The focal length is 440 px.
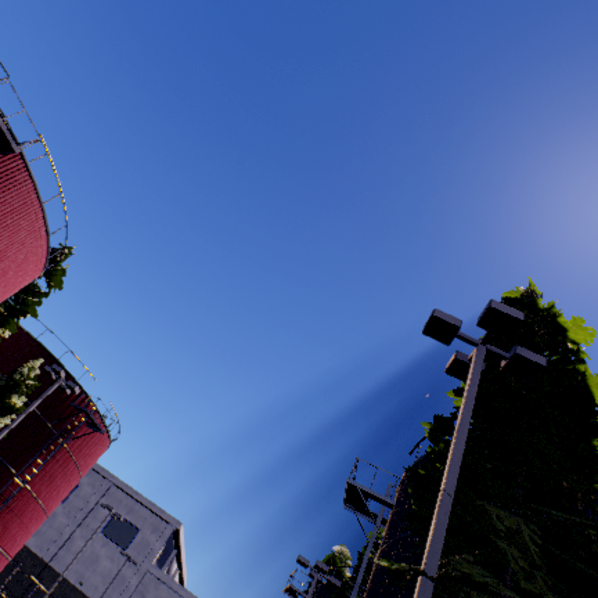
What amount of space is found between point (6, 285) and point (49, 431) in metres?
13.9

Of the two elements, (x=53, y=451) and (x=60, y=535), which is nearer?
(x=53, y=451)

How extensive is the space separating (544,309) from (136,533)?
58761mm

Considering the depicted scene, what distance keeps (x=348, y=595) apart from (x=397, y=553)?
12.4 metres

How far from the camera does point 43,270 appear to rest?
914 inches

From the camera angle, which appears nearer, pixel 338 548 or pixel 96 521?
pixel 338 548

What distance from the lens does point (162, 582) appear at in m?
53.9

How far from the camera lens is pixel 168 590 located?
5368cm

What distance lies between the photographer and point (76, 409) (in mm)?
31899

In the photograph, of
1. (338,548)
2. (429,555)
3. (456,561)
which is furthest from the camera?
(338,548)

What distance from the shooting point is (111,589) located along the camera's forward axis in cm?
5284

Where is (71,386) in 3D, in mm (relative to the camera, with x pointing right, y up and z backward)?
(-12982, -4763, -25338)

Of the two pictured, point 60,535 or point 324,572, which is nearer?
point 324,572

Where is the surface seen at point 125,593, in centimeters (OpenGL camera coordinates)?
(-1945, -3202, -5239)

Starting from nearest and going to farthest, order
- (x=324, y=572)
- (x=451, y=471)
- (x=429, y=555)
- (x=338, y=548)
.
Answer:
(x=429, y=555) < (x=451, y=471) < (x=324, y=572) < (x=338, y=548)

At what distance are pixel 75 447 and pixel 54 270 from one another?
13051mm

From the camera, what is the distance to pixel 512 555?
8.02 m

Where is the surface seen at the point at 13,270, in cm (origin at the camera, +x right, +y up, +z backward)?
(-1342, 147, -2018)

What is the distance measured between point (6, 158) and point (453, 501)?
759 inches

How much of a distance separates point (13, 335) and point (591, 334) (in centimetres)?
3269

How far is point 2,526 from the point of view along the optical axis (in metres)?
29.0

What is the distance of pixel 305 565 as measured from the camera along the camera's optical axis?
2469cm

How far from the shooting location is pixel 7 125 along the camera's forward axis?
16.3 metres
